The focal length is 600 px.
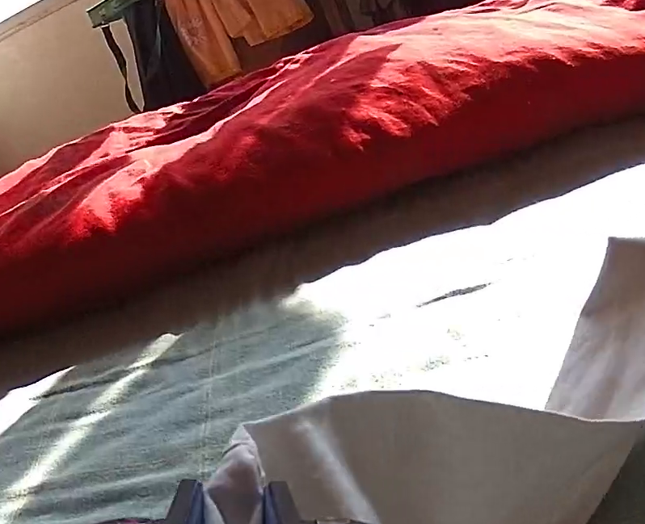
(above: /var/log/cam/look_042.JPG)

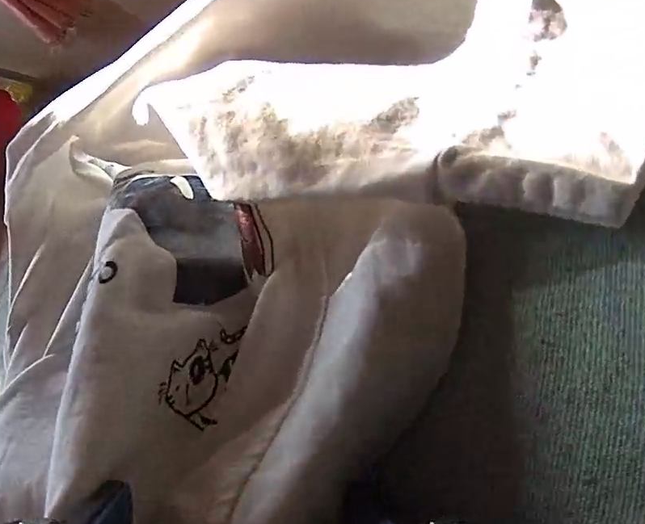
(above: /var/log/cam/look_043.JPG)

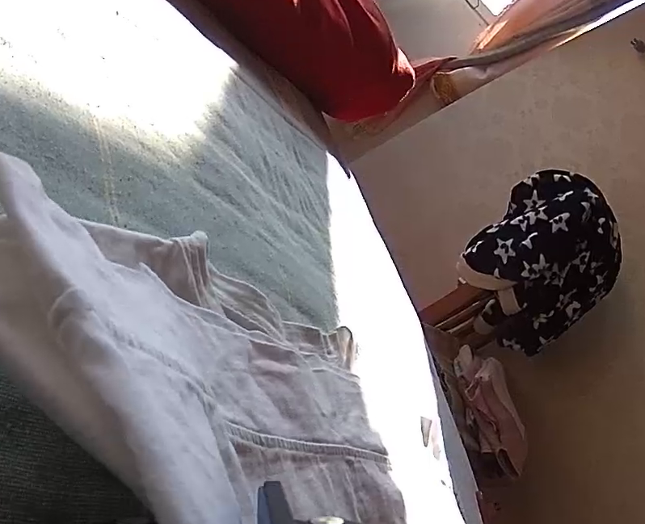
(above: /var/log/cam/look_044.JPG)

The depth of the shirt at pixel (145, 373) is twelve centimetres.
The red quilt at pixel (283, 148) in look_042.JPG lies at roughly sixty-five centimetres from the camera.
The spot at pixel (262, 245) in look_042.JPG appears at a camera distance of sixty-seven centimetres.
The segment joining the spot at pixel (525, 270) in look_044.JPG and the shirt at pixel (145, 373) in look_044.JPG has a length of one hundred twenty-four centimetres.
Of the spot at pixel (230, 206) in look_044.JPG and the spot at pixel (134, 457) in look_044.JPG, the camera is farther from the spot at pixel (230, 206) in look_044.JPG.
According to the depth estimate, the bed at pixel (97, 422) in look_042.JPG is forty-seven centimetres from the camera.
